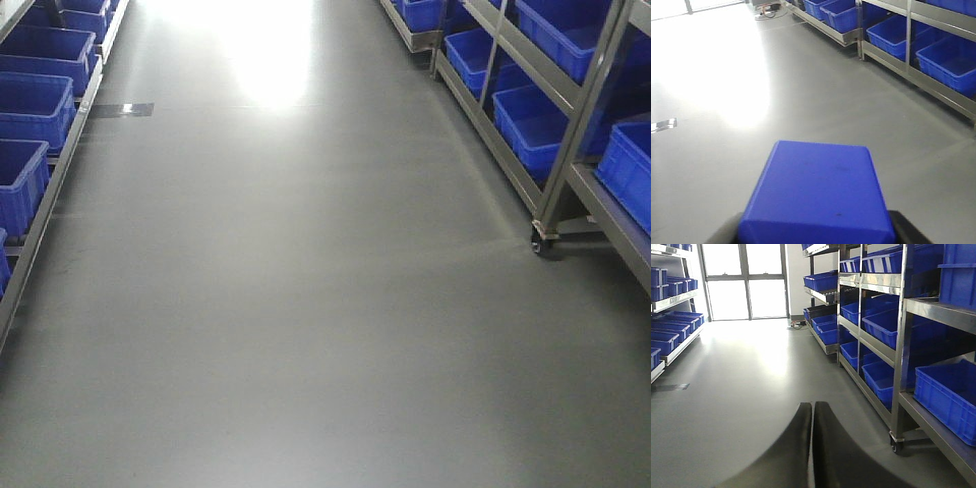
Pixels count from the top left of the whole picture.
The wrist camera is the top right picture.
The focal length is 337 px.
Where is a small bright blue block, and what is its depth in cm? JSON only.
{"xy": [815, 206], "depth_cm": 10.3}
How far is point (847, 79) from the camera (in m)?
2.52
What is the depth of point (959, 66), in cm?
199.3
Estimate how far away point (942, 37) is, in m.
2.20
